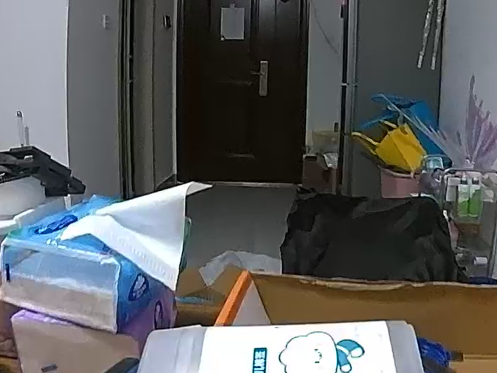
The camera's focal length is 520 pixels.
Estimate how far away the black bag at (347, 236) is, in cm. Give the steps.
Real size ≈ 47.3 cm
Endpoints: (286, 234), (450, 240)
Apparent size = √((450 - 286)² + (240 - 234)²) = 164 px
Depth = focal length × real size / apparent size = 520 × 47.3 / 164 = 150.0 cm
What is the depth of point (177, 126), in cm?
458.1
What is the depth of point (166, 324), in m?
0.42
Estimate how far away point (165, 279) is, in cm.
35.4
